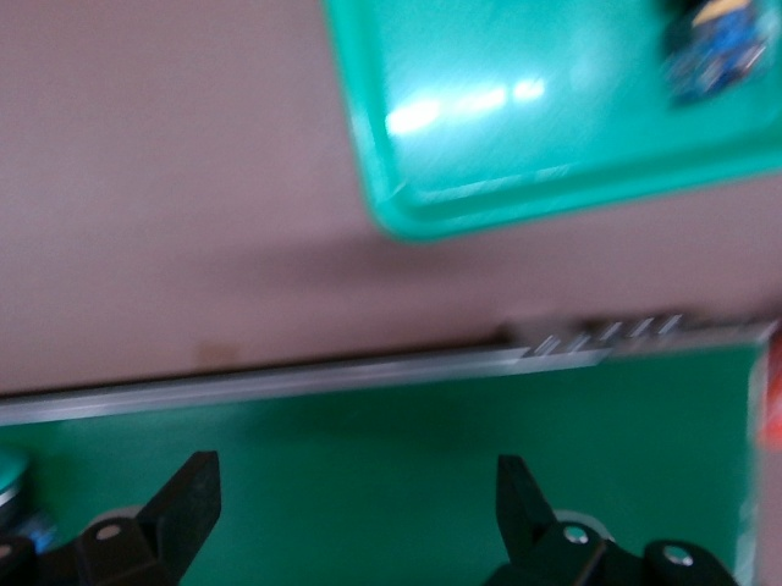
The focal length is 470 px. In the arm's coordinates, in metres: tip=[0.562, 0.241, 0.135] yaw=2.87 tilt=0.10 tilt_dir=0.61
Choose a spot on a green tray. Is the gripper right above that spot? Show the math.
Green tray: at (519, 110)
Where the gripper would land: (380, 386)
Error right in the image ≈ 0.076 m
Error up in the image ≈ 0.140 m
Image right, in the arm's axes = (cos(yaw), sin(yaw)) = (cos(2.87), sin(2.87)) = (-0.963, 0.268)
Image up, in the arm's axes = (-sin(yaw), cos(yaw)) = (-0.268, -0.963)
Move = error right × image right + error up × image up = 0.076 × (-0.963, 0.268) + 0.140 × (-0.268, -0.963) = (-0.111, -0.114) m
New position = tip + move = (0.562, 0.241) + (-0.111, -0.114) = (0.451, 0.127) m
Distance to move = √((-0.111)² + (-0.114)²) = 0.159 m
Lined up (within 0.02 m)? 0.159 ≥ 0.02, so no
